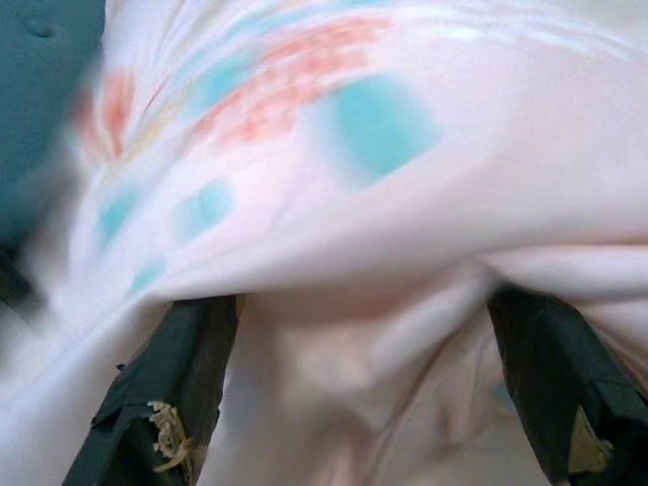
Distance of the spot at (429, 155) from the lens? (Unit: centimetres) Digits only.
8.0
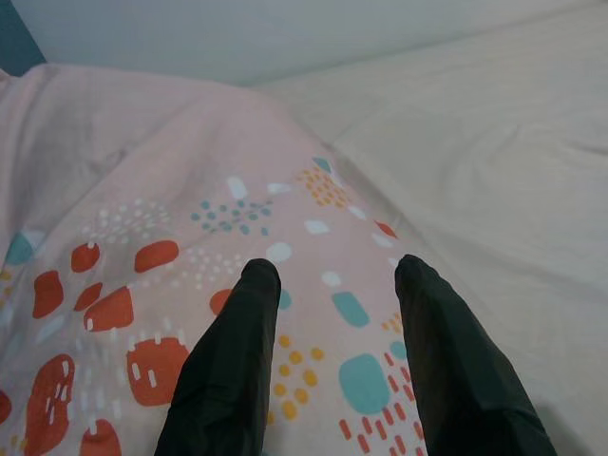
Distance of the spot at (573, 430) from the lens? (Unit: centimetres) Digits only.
27.6
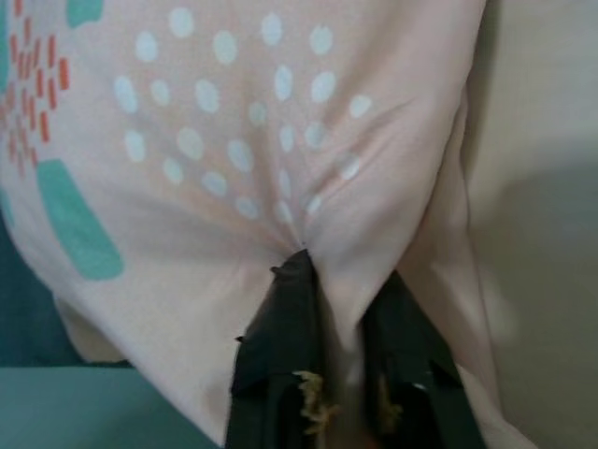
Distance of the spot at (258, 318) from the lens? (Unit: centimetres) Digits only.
7.4
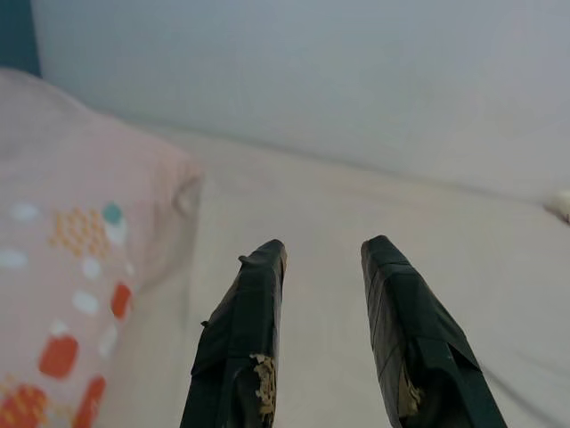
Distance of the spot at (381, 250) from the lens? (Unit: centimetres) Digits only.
9.3
